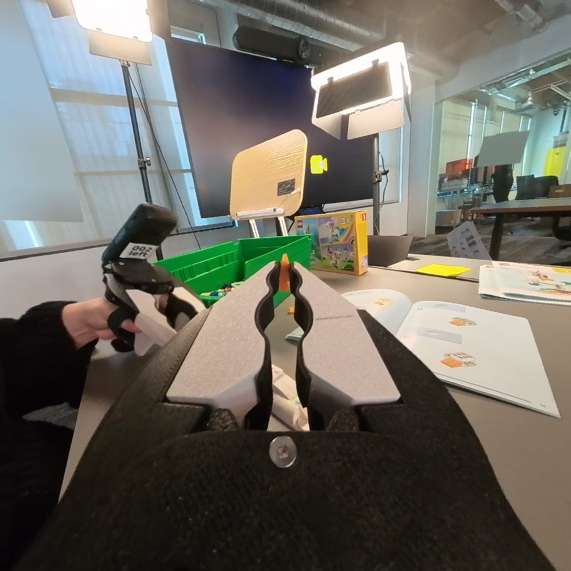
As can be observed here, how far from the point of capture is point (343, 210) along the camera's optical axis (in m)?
4.232

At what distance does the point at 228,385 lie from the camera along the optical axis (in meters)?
0.067

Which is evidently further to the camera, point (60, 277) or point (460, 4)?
point (460, 4)

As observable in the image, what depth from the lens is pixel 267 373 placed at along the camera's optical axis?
0.249 feet

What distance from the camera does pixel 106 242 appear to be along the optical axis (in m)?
2.529

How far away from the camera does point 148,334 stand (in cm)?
24.6

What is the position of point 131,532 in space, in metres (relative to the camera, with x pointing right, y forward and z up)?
(-0.026, 0.040, -0.041)

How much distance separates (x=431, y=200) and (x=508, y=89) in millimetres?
2463

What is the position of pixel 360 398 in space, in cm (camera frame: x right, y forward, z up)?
(2.0, 6.4, -3.0)

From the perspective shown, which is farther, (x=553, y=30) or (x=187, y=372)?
(x=553, y=30)

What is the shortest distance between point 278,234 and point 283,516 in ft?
6.565

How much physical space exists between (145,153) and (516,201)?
3.703 meters

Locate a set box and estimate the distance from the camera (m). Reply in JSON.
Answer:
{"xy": [333, 244], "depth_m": 0.579}

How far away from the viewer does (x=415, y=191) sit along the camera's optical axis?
4.919 metres

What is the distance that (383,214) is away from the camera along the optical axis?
4.759m

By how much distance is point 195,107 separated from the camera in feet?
4.746

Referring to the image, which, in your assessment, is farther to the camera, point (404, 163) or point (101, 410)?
point (404, 163)

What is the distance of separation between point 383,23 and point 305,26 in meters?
1.072
